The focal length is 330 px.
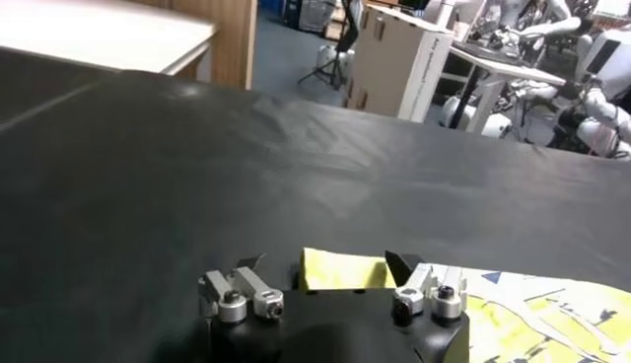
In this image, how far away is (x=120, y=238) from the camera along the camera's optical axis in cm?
22.5

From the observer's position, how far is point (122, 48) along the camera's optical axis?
59.9 centimetres

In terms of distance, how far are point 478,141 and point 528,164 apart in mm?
79

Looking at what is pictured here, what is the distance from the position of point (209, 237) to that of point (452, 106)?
2.94 meters

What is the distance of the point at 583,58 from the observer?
180.2cm

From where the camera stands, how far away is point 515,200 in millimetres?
385

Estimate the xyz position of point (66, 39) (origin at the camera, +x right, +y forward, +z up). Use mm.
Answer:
(-444, 569, 253)

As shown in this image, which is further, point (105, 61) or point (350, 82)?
point (350, 82)

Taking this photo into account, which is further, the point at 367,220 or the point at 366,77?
the point at 366,77

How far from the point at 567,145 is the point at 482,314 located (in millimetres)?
2351

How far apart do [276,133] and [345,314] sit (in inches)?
11.20

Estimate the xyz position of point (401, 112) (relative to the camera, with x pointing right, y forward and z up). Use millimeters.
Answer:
(314, 1189, 256)

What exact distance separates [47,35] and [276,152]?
1.729ft

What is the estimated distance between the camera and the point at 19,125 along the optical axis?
1.022 feet

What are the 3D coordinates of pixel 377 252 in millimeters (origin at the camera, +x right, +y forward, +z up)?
(50, 266, -57)

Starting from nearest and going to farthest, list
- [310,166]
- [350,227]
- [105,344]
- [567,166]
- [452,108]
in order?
[105,344] < [350,227] < [310,166] < [567,166] < [452,108]

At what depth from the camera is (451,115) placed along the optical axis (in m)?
2.78

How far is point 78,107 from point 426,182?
1.330ft

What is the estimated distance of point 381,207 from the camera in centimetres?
31.9

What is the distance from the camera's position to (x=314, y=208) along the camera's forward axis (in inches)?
11.65

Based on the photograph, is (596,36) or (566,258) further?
(596,36)

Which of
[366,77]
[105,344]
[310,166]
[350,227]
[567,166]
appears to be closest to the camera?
[105,344]

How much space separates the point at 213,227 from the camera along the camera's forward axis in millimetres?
251
